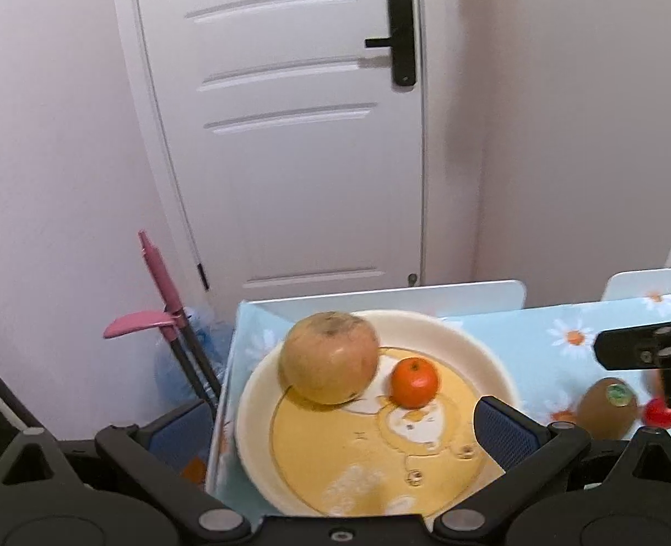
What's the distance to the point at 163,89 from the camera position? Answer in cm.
Looks like 103.7 cm.
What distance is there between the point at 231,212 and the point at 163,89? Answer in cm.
Somewhere around 45.2 cm.
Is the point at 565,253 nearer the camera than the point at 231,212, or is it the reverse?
That's the point at 565,253.
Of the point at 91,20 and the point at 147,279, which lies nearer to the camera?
The point at 91,20 is closer to the camera.
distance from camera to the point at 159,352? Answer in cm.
Estimated at 99.0 cm.
